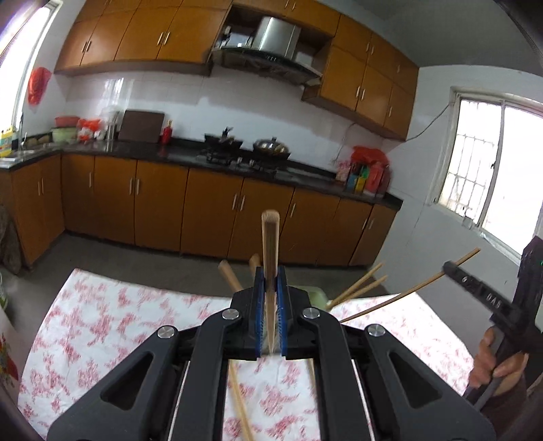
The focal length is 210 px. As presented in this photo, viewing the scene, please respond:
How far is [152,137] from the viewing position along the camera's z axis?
1.496 m

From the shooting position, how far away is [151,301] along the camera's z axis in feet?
1.250

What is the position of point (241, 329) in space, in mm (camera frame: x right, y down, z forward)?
(-11, 42, 72)

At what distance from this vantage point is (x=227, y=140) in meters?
1.352

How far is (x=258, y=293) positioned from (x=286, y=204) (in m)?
1.434

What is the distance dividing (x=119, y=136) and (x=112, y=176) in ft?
1.886

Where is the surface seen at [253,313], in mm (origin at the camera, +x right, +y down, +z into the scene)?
(-7, 38, 79)

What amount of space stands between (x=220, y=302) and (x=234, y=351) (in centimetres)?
42.7

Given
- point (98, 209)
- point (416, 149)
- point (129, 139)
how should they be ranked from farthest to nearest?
point (416, 149), point (129, 139), point (98, 209)

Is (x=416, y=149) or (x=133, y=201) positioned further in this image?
(x=416, y=149)

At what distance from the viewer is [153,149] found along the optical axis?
133.8cm

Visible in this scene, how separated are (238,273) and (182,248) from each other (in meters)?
0.465

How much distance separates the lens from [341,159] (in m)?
2.066

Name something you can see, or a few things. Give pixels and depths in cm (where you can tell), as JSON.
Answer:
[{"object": "thin chopstick", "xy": [407, 292]}, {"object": "wooden chopstick", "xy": [270, 237]}, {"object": "wok", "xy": [272, 148], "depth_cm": 150.6}, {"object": "pale green holder", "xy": [316, 294]}]

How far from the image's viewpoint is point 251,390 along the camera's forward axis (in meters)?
0.271

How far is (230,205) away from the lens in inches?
55.78

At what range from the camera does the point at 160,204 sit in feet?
4.223

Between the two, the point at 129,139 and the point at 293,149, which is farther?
the point at 293,149
